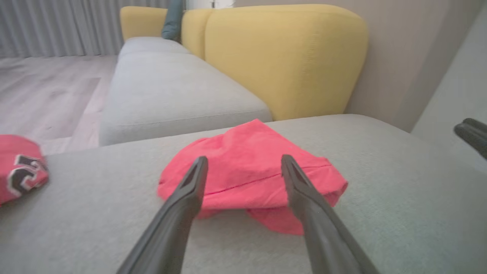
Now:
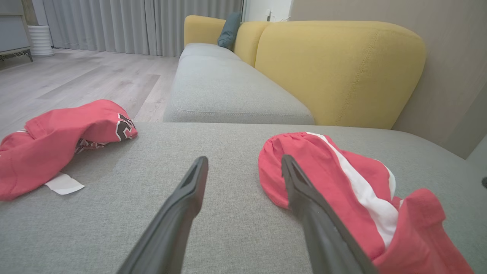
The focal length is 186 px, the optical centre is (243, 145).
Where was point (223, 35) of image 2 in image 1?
[166, 26]
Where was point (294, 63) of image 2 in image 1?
[243, 54]
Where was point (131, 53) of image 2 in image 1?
[63, 56]
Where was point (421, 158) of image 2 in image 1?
[375, 144]
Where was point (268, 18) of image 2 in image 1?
[212, 4]
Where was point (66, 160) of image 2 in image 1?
out of view
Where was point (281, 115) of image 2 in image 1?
[235, 114]
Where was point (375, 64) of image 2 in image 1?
[322, 50]
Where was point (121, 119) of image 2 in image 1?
[18, 166]
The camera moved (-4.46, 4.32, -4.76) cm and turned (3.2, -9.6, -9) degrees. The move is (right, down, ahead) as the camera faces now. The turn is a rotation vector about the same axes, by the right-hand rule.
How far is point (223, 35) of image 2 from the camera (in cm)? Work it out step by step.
Same point in image 1: (166, 26)
Lens distortion: small
With the camera's turn undone = (166, 26) rotated by (-3.2, 9.6, 9) degrees = (219, 38)
Parallax in x = 219 - 223 = -4 px, too small to triangulate
Depth by eye ≈ 226.3 cm
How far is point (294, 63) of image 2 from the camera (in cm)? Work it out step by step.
Same point in image 1: (243, 54)
Lens distortion: small
With the camera's turn undone = (243, 54) rotated by (-3.2, 9.6, 9) degrees = (287, 68)
Parallax in x = 287 - 294 = -7 px, too small to triangulate
Depth by eye ≈ 96.1 cm
